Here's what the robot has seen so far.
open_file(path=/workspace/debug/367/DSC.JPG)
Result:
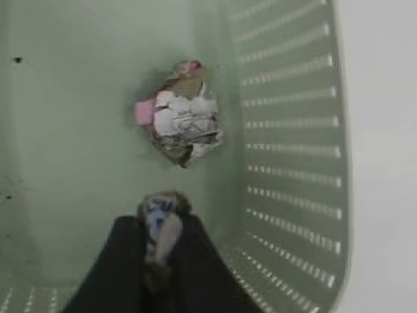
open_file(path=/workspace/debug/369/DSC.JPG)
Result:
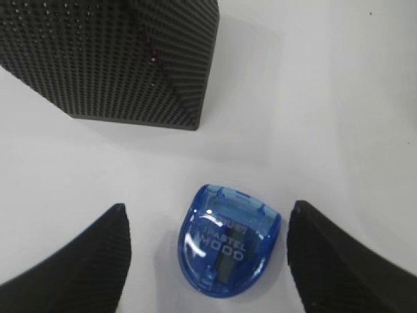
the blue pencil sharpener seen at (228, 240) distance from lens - 4.9 in
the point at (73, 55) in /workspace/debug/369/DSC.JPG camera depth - 4.3 in
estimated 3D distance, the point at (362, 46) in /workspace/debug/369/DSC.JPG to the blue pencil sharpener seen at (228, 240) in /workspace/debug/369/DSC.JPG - 4.5 in
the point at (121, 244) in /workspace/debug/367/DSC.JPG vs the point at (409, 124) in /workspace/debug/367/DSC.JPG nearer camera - The point at (121, 244) in /workspace/debug/367/DSC.JPG
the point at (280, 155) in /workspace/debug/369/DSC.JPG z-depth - 5.8 in
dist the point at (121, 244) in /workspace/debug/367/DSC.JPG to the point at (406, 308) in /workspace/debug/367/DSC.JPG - 10.2 in
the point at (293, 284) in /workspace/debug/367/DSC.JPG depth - 9.3 in
